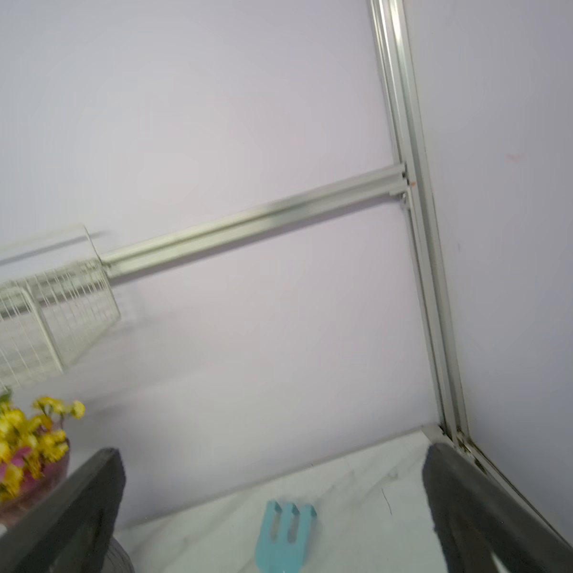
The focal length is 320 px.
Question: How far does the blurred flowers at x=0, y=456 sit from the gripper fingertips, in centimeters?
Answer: 36.4 cm

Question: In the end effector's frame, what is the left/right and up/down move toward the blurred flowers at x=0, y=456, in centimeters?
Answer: 26.7 cm to the left, 20.0 cm down

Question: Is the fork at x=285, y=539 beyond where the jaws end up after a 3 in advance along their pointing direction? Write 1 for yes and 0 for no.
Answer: 1

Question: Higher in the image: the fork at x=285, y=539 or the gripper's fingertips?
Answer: the gripper's fingertips

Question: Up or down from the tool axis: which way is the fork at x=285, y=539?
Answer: down

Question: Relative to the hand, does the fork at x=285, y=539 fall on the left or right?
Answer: right

